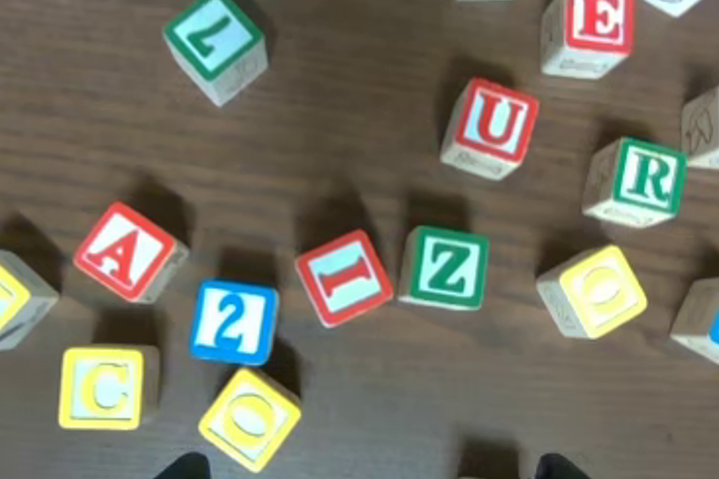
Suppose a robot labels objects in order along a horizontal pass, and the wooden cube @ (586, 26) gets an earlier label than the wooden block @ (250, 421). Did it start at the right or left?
right
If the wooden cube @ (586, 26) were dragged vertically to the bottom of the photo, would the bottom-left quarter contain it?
no
